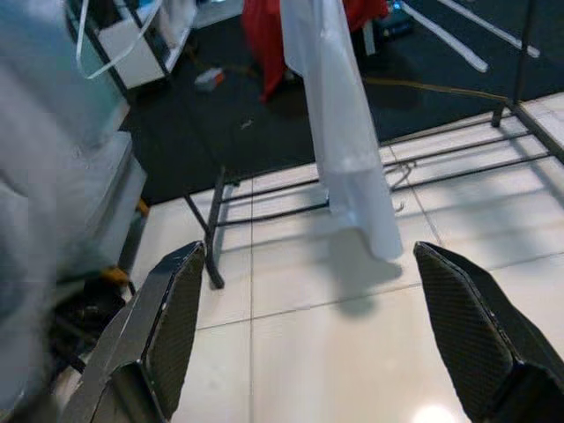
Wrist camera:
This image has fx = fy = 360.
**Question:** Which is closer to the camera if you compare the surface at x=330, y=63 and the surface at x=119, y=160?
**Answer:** It's the surface at x=330, y=63.

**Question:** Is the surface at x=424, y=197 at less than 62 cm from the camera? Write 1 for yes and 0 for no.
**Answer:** 0

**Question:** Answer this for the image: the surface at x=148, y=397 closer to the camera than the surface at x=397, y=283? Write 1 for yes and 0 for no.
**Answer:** 1

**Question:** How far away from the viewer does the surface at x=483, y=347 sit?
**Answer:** Approximately 7.6 cm.

